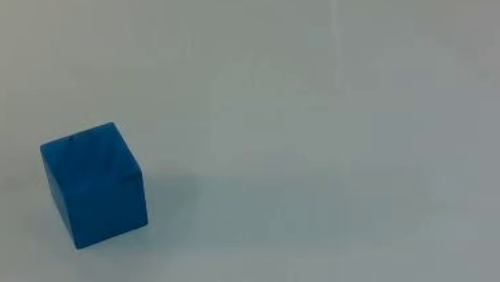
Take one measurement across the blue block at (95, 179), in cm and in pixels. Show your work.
True span: about 6.6 cm
Endpoints: (79, 134), (115, 235)
Span in pixels = sqrt((115 - 79)^2 + (235 - 134)^2) = 107 px
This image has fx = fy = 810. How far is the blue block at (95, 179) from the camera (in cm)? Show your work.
Depth = focal length * true span / span in pixels = 810 * 6.6 / 107 = 50.0 cm
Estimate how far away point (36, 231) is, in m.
0.520
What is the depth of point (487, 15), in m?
0.644
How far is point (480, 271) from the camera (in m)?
0.481
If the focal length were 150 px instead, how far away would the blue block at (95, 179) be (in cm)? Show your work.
Depth = focal length * true span / span in pixels = 150 * 6.6 / 107 = 9.3 cm
